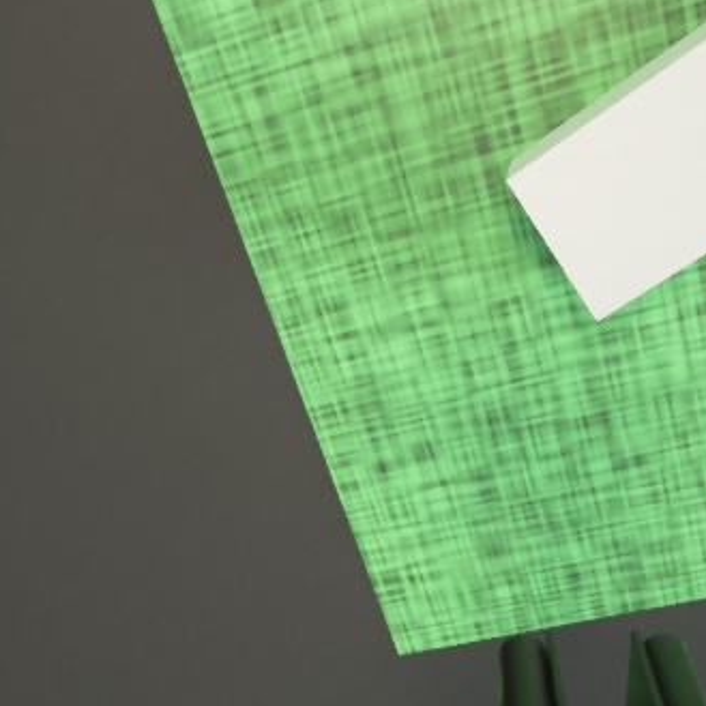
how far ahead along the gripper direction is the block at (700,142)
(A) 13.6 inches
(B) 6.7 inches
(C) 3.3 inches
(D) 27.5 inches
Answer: C
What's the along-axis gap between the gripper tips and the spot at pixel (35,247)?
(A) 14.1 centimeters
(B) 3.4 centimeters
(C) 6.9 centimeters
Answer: A
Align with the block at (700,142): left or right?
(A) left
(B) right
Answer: B
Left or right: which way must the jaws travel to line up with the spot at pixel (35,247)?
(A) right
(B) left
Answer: B
